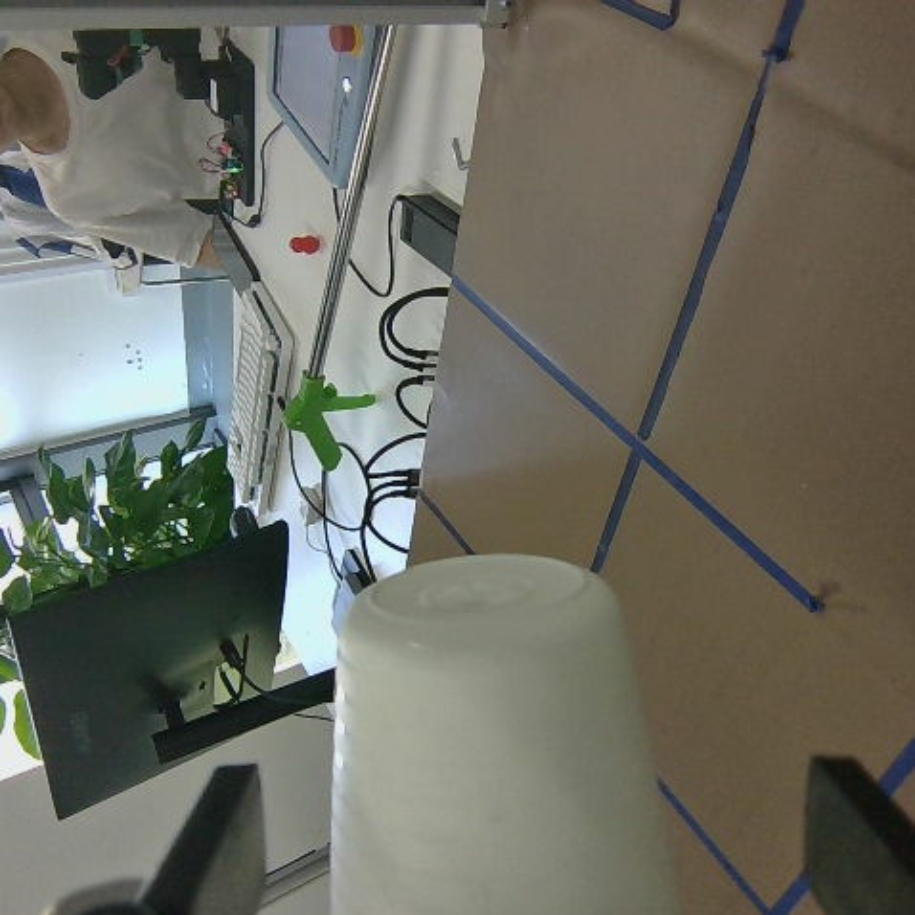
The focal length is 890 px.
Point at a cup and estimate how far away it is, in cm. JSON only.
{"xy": [489, 749], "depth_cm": 15.2}
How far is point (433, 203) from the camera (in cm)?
85.0
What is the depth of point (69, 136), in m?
1.42
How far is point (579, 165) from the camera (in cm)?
58.0
